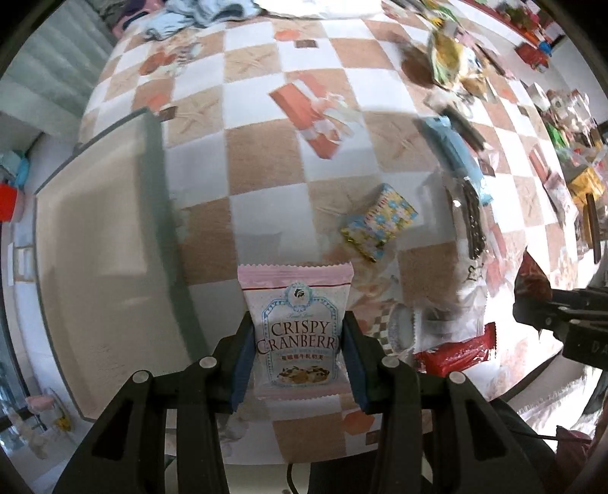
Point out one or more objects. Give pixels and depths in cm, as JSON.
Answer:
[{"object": "open box", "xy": [110, 258], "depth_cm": 16.3}, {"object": "yellow-blue patterned packet", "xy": [380, 220], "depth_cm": 16.4}, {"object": "checked tablecloth", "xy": [265, 167], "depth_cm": 16.6}]

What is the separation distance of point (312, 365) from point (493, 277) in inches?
7.25

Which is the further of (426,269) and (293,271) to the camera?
(426,269)

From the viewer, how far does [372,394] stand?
2.60 inches

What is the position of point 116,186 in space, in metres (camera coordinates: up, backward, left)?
(0.069, -0.165, 0.174)

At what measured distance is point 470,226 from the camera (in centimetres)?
16.0

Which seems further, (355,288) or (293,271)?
(355,288)

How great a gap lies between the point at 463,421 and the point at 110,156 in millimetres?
315

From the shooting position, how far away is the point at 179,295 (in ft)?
0.536

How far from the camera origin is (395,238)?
0.535ft

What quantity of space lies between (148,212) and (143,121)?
0.338 ft

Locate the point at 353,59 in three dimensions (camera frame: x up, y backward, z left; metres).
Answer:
(0.201, -0.169, -0.055)

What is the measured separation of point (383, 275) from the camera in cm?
16.2

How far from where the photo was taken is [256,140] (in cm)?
16.7

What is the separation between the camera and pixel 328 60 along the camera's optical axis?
6.67 inches

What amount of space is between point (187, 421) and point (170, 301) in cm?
13.5

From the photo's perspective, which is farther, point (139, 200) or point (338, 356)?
point (139, 200)

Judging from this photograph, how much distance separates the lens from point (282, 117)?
0.168 m
